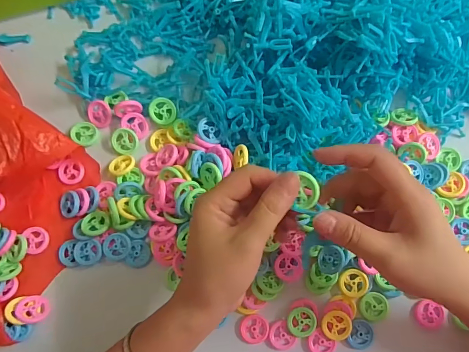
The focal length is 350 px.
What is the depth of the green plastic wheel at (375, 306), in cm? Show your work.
Edge pixels: (357, 306), (388, 306)
Actual size ≈ 3.2 cm
Apparent size = 388 - 357 = 31 px
Distance = focal length · actual size / apparent size = 350 · 3.2 / 31 = 36.1 cm
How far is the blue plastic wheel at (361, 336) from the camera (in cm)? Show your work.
Edge pixels: (359, 318), (359, 349)
Actual size ≈ 3.2 cm
Apparent size = 349 - 318 = 31 px
Distance = focal length · actual size / apparent size = 350 · 3.2 / 31 = 36.1 cm
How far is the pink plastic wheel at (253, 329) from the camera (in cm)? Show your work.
Edge pixels: (238, 329), (269, 329)
Actual size ≈ 3.2 cm
Apparent size = 269 - 238 = 31 px
Distance = focal length · actual size / apparent size = 350 · 3.2 / 31 = 36.1 cm
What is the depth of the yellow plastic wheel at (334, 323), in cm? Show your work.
Edge pixels: (336, 310), (337, 341)
Actual size ≈ 3.2 cm
Apparent size = √((337 - 336)² + (341 - 310)²) = 31 px
Distance = focal length · actual size / apparent size = 350 · 3.2 / 31 = 36.1 cm
